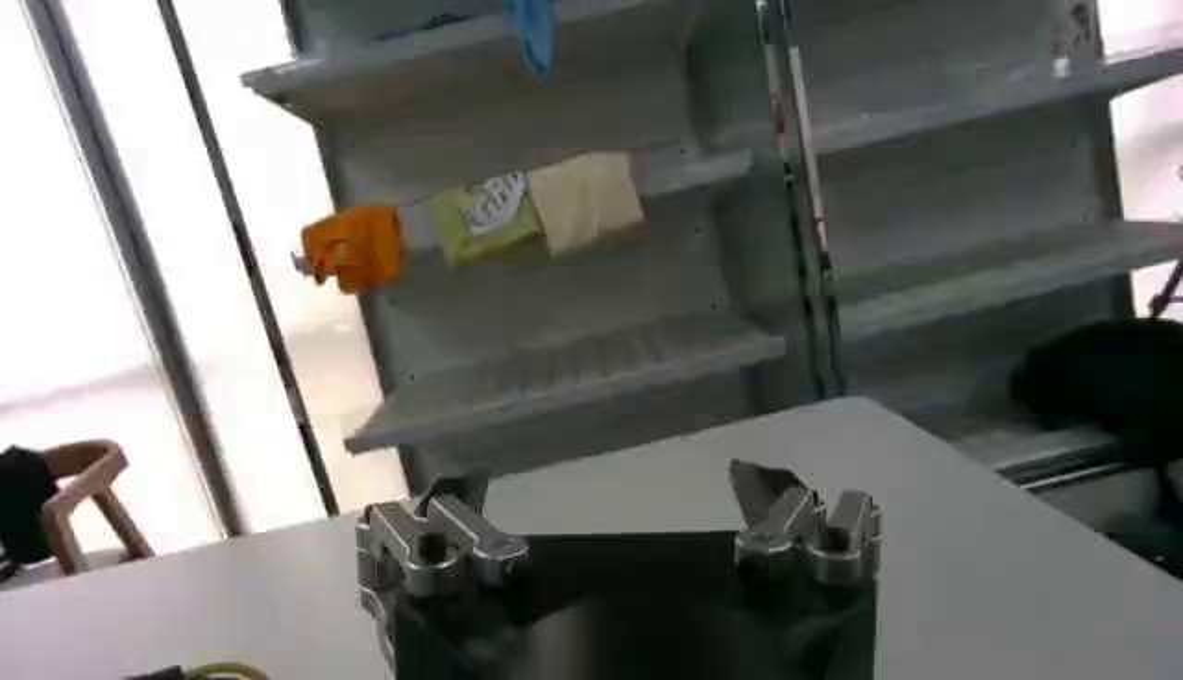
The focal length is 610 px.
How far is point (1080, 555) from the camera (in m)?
0.353
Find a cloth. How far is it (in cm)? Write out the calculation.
Position in the image: (585, 196)
Edges: (540, 215), (633, 185)
Span in the image = √((633 - 540)² + (215 - 185)²) = 98 px
Physical span ≈ 18.3 cm
Depth = focal length · physical span / span in the image = 610 · 18.3 / 98 = 113.9 cm
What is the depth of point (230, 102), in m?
1.634
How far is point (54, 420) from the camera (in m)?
1.860
